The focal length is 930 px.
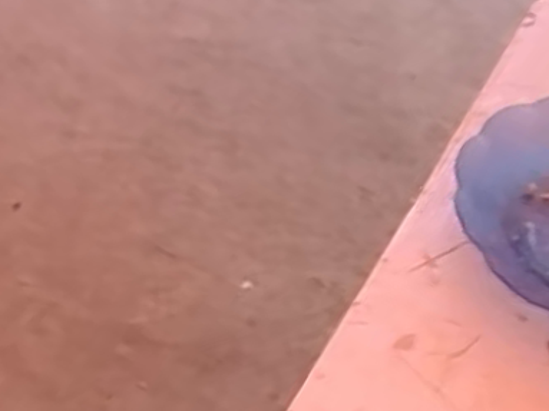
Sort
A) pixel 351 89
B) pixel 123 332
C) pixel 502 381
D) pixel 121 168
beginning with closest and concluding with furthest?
pixel 502 381 < pixel 123 332 < pixel 121 168 < pixel 351 89

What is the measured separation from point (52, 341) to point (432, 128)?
2.550 feet

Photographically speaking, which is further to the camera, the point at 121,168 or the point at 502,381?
the point at 121,168

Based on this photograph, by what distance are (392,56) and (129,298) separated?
0.80 meters

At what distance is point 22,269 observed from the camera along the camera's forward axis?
145.6 cm

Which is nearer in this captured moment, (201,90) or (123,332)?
(123,332)

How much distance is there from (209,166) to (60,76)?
0.37 meters

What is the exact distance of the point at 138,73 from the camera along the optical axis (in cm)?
175.5

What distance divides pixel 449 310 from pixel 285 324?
918 millimetres

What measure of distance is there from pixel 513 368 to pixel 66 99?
141.5 centimetres

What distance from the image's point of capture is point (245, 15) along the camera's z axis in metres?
1.96

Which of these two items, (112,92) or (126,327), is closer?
(126,327)

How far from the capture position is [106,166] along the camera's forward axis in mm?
1611

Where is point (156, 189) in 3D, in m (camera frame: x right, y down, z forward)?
(-0.196, -0.027, 1.588)

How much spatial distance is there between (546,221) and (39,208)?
1142 millimetres

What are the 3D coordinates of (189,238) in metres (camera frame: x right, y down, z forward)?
(-0.136, 0.053, 1.523)

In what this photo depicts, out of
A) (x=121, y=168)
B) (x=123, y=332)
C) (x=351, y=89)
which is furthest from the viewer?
(x=351, y=89)

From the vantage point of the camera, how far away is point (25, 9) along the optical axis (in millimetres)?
1922

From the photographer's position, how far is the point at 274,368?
133.7 centimetres

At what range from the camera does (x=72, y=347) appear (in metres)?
1.35

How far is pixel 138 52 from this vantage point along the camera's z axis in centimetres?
178.0

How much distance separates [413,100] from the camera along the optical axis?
178.1cm

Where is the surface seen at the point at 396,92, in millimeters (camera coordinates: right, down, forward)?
(237, -221, 1802)
